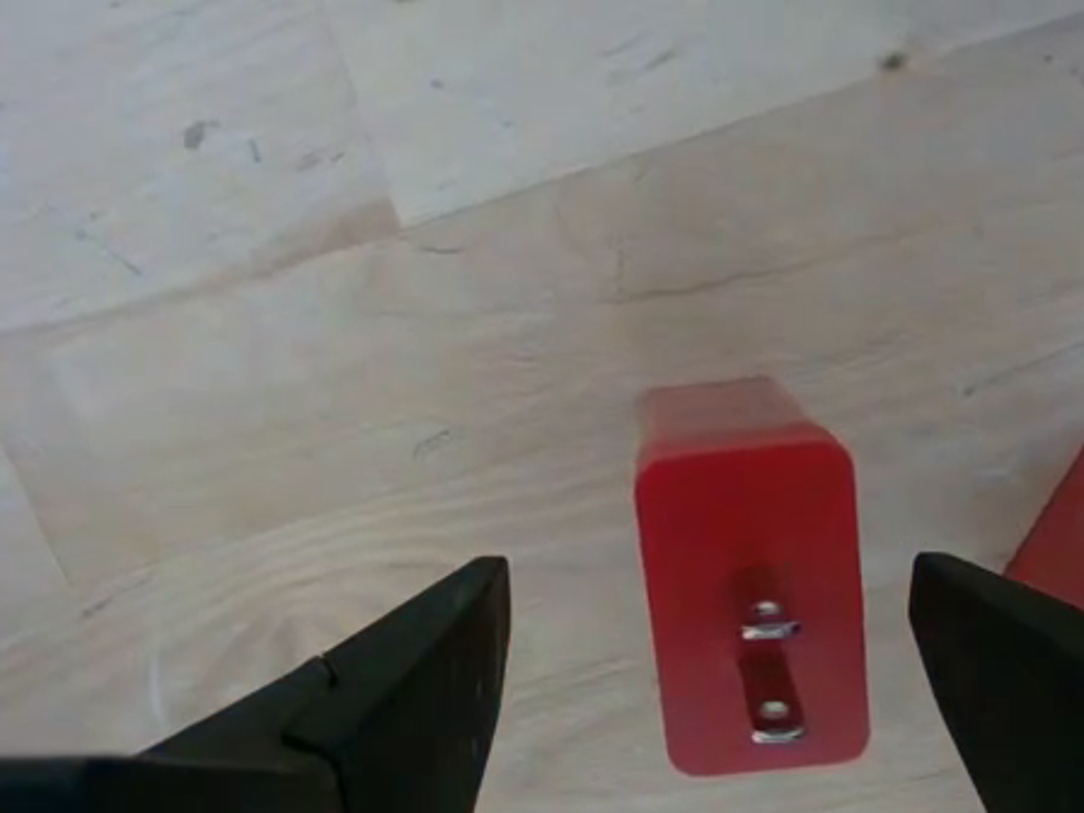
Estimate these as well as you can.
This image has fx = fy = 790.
Q1. open gripper how much for the red charger block at (x=744, y=482)? Round it.
A1. about 1 inch

Q2. Need depth of the red charger block at (x=744, y=482) from the camera. Round it.
A2. about 4 inches

